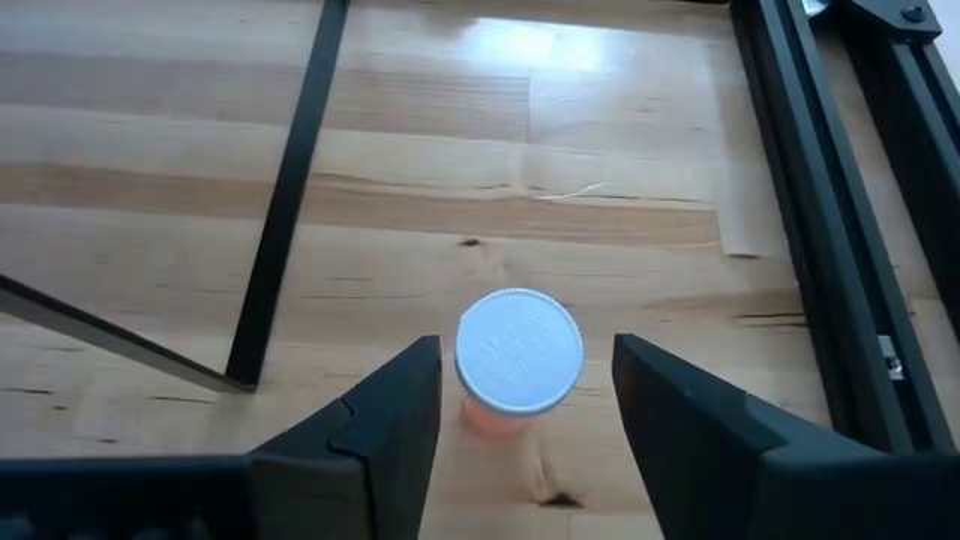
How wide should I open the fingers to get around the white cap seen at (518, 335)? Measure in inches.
1.0in
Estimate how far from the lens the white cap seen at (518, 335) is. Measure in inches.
3.9in
